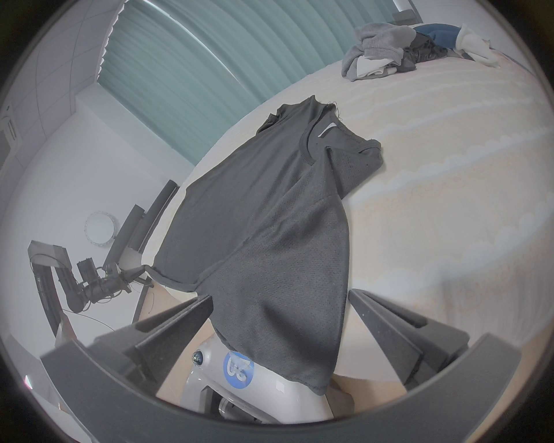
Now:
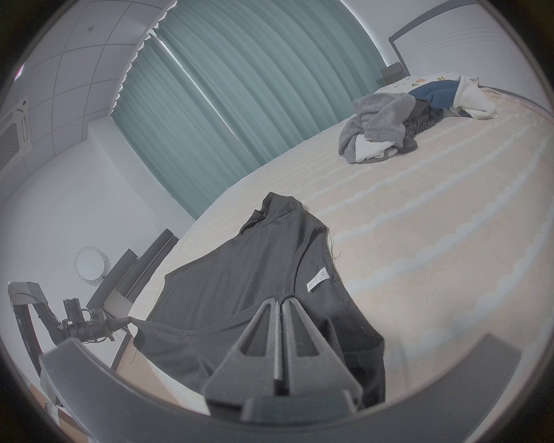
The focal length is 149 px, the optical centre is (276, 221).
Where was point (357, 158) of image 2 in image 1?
[358, 75]
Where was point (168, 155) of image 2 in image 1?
[163, 105]
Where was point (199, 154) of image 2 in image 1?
[195, 98]
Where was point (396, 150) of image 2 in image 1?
[395, 69]
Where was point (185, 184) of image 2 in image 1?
[184, 132]
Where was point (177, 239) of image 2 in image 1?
[181, 189]
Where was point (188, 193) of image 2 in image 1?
[188, 141]
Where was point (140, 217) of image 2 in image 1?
[142, 173]
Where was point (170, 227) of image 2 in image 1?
[173, 178]
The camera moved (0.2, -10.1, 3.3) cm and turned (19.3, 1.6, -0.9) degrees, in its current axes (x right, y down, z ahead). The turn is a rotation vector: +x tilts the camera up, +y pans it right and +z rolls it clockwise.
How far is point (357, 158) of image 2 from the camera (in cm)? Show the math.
Same point in image 1: (358, 75)
Lens distortion: too large to triangulate
Depth ≈ 30.8 cm
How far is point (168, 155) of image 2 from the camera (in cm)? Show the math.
Same point in image 1: (163, 105)
Lens distortion: too large to triangulate
Depth ≈ 175.0 cm
